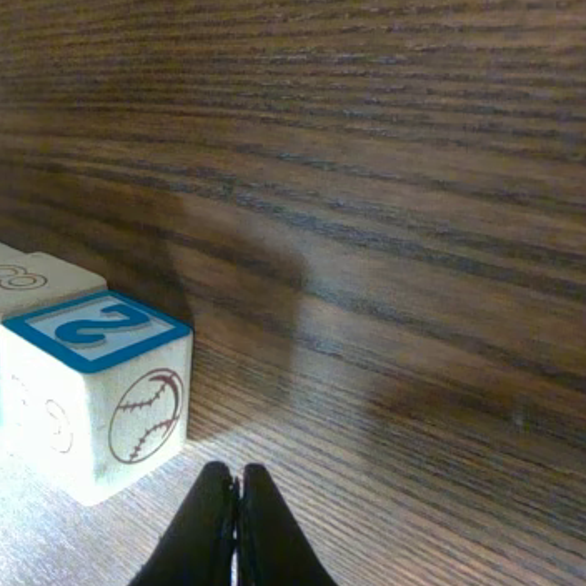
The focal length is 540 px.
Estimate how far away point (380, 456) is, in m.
0.10
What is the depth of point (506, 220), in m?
0.07
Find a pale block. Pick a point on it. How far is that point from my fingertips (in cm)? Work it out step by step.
Where the fingertips would meet: pixel (230, 489), depth ≈ 9.5 cm
Pale block: pixel (97, 352), depth ≈ 10.3 cm
Ahead = object depth − fingertip depth = 10.3 − 9.5 = 0.8 cm
Right of the fingertips ≈ -2.5 cm
Down from the fingertips ≈ -2.3 cm
Total distance = √(ahead² + right² + down²) = √(0.8² + (-2.5)² + (-2.3)²) = 3.5 cm
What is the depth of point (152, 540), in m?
0.15
